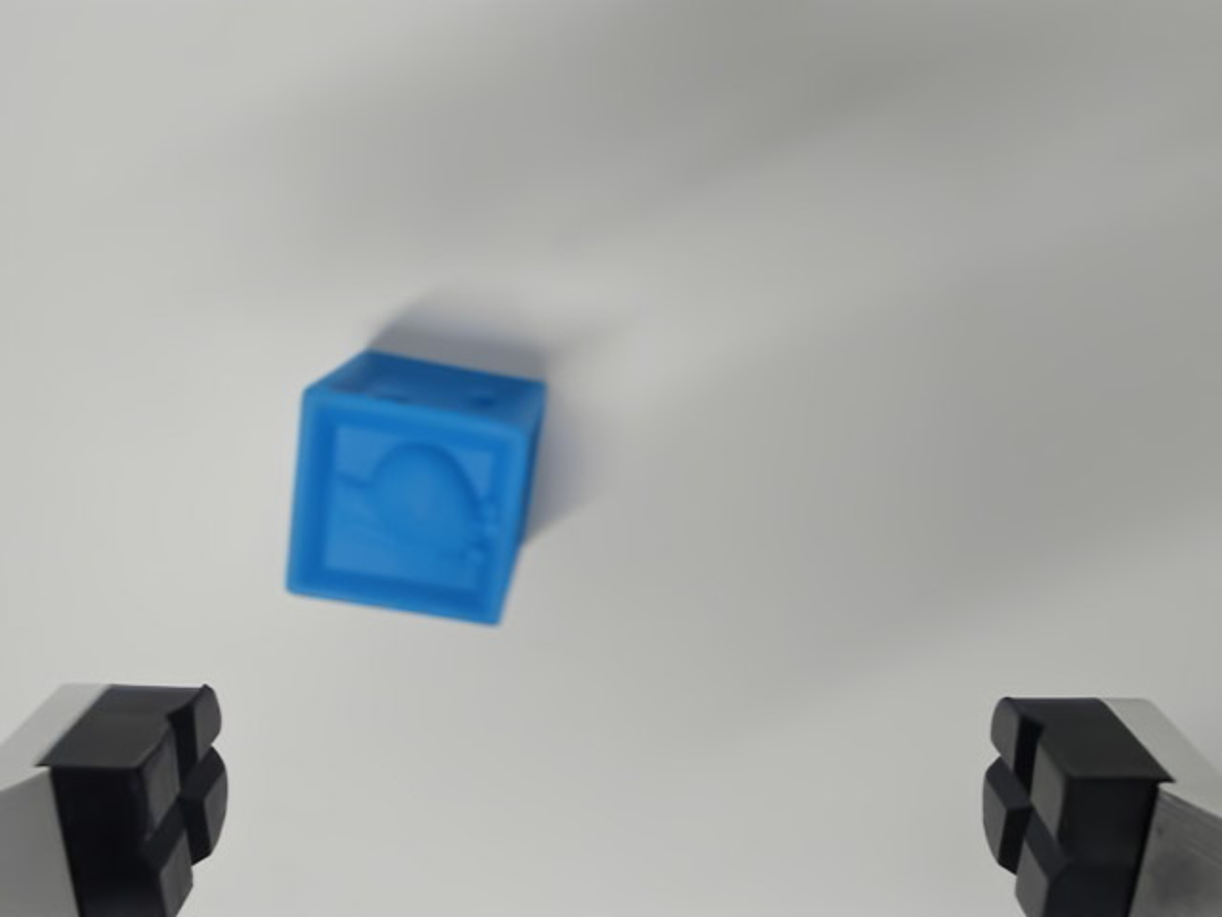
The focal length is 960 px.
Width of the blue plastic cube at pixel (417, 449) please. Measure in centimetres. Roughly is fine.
6

